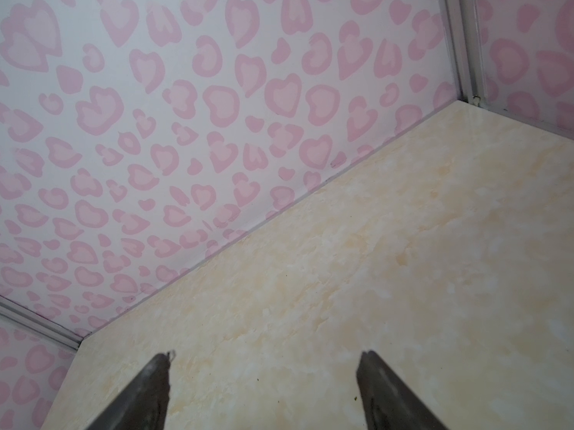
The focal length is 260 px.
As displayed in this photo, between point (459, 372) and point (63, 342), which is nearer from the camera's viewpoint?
point (459, 372)

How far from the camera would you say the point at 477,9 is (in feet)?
1.493

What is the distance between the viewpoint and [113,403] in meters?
0.065

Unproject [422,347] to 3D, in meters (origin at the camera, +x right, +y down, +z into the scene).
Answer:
(0.143, 0.133, 0.290)

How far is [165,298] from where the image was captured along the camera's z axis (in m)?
0.623

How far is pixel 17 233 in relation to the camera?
549 mm

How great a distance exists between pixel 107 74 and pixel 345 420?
603 millimetres

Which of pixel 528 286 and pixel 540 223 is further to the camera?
pixel 540 223

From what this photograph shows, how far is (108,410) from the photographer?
0.205 feet

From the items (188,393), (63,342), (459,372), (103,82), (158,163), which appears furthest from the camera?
(63,342)

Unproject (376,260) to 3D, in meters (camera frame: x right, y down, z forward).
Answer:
(0.127, 0.062, 0.387)

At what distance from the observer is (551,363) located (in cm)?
23.8

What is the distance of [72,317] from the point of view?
2.326ft

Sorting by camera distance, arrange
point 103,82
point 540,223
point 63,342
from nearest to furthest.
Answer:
point 540,223 → point 103,82 → point 63,342

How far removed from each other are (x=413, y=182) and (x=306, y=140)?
0.724ft

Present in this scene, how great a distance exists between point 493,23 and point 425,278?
40.1 centimetres

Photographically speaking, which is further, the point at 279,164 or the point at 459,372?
the point at 279,164

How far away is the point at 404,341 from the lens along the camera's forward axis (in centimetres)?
30.1

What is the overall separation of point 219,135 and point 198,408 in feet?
1.476

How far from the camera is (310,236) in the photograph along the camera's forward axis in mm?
489

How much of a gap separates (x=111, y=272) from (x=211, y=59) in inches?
22.11

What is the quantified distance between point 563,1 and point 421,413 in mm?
497

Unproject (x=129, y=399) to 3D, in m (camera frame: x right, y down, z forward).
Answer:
(-0.043, 0.047, 0.066)
